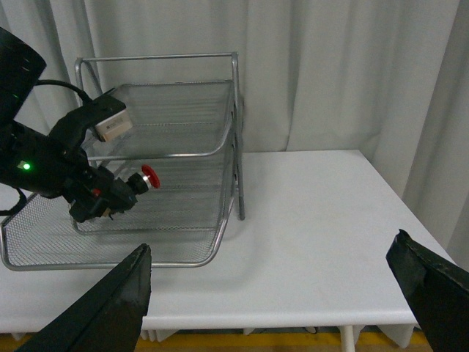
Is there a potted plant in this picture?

No, there isn't one.

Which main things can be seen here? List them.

Wire mesh rack, white table, black robotic arm, dark gripper fingers, pale backdrop

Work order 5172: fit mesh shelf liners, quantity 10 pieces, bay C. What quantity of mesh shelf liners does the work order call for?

10 pieces

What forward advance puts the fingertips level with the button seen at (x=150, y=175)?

0.264m

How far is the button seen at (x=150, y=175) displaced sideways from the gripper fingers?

left by 0.121m

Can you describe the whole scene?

A metal mesh rack with two tiers stands on the left side of a white table, in front of a pale curtain or panelled backdrop. A black robotic arm with a round red part reaches in from the left, in front of the rack. Dark gripper fingers show at the bottom corners, and the right side of the table is empty.

